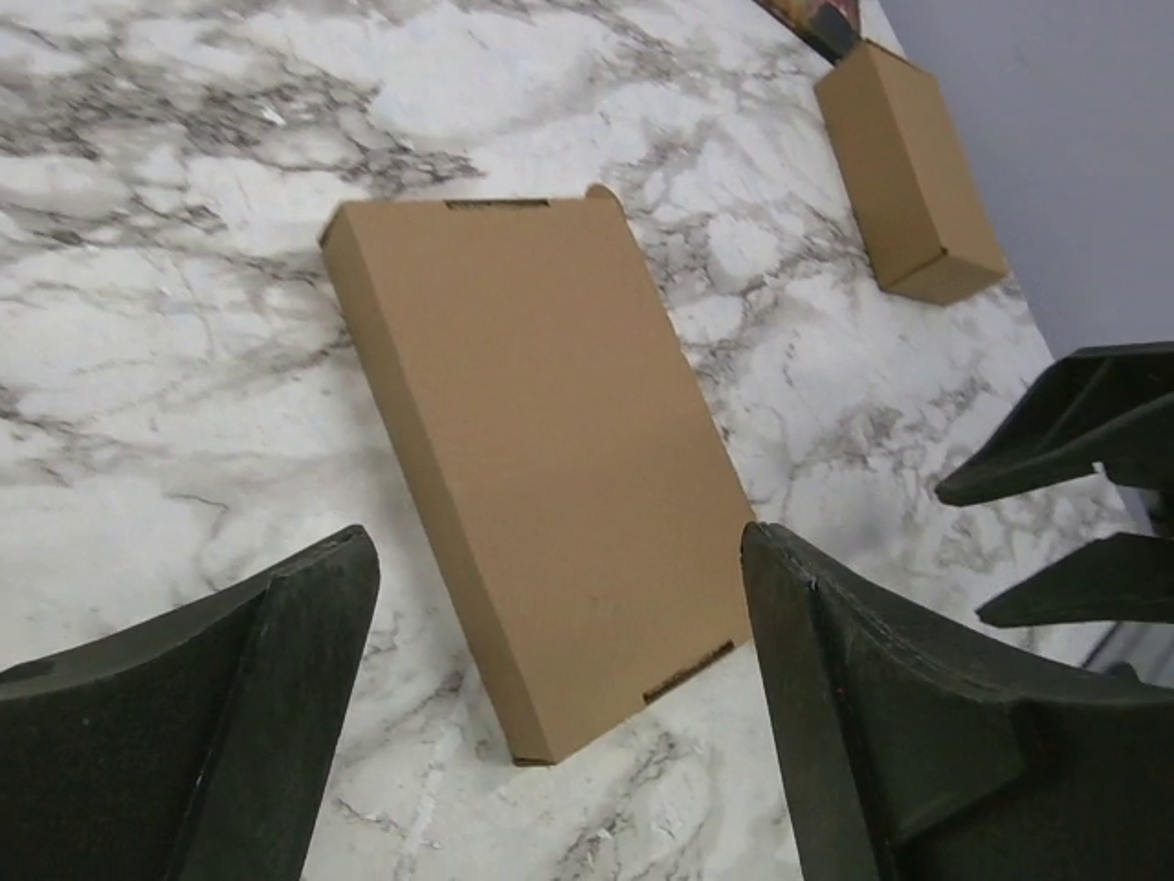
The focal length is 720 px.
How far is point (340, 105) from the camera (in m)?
0.30
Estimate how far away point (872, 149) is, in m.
0.52
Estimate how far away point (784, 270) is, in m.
0.45
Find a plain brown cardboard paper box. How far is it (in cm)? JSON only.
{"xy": [576, 490], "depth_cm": 26.2}
